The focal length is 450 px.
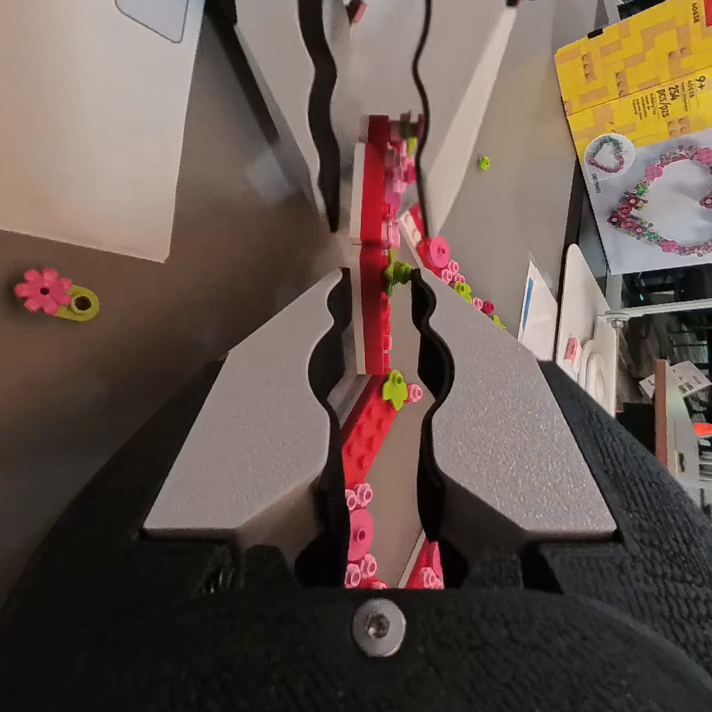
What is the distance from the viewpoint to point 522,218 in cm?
31.3

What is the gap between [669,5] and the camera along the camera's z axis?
31.5cm

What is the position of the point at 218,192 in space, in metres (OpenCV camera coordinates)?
(-0.042, -0.051, 0.137)

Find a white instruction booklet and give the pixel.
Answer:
[19,66]

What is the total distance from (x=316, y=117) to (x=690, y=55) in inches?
15.04

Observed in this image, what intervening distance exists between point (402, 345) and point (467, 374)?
112 millimetres

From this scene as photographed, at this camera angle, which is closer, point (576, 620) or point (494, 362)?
point (576, 620)

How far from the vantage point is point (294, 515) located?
0.072 meters

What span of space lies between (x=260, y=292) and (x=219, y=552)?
96 mm

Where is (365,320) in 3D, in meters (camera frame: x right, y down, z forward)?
(0.004, -0.012, 0.148)

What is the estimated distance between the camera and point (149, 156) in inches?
4.79

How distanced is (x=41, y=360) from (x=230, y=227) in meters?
0.062

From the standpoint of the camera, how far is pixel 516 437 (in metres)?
0.078

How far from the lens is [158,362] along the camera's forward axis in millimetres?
124

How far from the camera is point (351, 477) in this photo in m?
0.164

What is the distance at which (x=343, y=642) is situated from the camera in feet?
0.172
